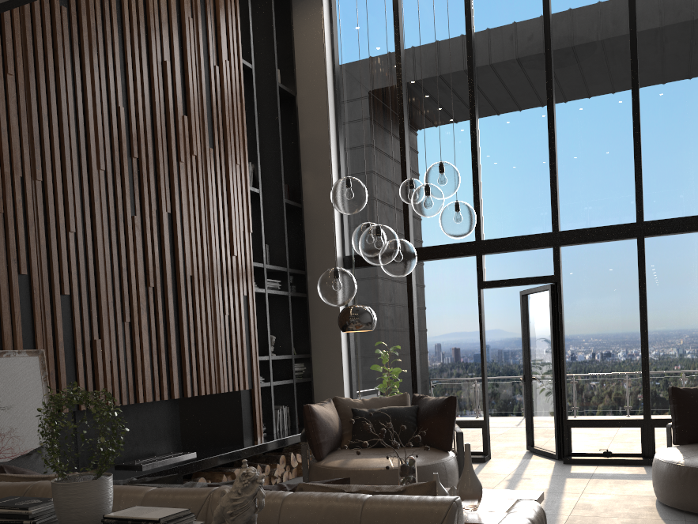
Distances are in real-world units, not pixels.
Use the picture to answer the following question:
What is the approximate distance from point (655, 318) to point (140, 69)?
18.0ft

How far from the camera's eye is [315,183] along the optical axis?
876 centimetres

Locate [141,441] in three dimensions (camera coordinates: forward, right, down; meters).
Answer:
(6.12, -1.87, 1.61)

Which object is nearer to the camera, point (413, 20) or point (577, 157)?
point (577, 157)

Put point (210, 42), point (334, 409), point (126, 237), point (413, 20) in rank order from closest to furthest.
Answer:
1. point (126, 237)
2. point (334, 409)
3. point (210, 42)
4. point (413, 20)

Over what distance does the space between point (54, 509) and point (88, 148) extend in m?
3.44

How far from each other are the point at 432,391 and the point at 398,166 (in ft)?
8.97

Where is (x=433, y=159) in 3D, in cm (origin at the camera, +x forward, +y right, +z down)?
(842, 100, -118)

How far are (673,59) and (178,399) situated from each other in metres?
6.06

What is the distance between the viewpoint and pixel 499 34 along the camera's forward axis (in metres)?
8.24

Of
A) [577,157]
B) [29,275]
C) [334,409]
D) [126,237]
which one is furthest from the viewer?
[577,157]

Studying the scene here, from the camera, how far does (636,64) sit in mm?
7464

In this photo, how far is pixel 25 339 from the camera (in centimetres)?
468

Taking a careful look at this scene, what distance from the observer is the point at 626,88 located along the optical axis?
24.9 feet

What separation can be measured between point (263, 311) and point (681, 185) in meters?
4.58

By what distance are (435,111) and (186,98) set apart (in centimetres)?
308

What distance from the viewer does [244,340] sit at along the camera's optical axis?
6.96 m

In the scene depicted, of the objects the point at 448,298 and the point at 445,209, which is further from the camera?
the point at 448,298

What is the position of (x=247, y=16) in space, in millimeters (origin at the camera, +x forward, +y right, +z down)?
(8171, -1108, -2632)

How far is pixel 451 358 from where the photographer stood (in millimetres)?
8074

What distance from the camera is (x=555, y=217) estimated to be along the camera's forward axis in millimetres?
7637

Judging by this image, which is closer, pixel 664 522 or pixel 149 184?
pixel 664 522

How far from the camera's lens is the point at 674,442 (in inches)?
221
